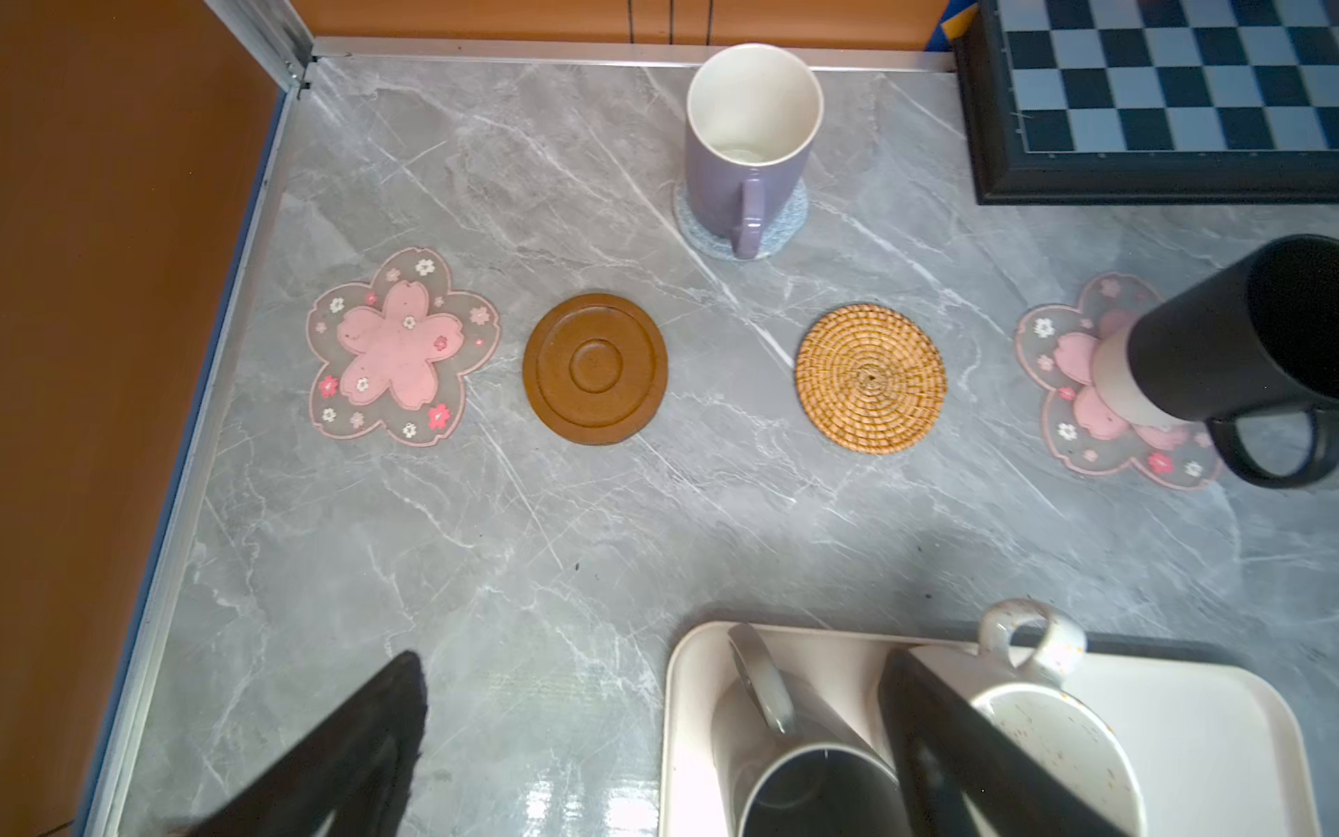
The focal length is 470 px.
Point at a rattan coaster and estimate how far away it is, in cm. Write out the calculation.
Pixel: (872, 381)
Edge pixels: (805, 336), (934, 422)
Apparent size = √((934 − 805)² + (422 − 336)²) = 155 px
True size ≈ 10.8 cm
Distance from the camera = focal length × true size / apparent size = 470 × 10.8 / 155 = 32.7 cm
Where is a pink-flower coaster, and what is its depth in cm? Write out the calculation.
Pixel: (402, 335)
Edge pixels: (393, 437), (410, 248)
Apparent size = √((410 − 393)² + (437 − 248)²) = 190 px
True size ≈ 14.7 cm
Distance from the camera = focal length × true size / apparent size = 470 × 14.7 / 190 = 36.4 cm
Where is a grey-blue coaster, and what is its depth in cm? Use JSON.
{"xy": [708, 245], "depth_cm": 37.4}
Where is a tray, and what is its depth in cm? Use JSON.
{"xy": [1201, 722], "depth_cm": 29.2}
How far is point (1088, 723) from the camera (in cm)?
21.2
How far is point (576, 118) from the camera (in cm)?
41.3
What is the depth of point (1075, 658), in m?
0.22
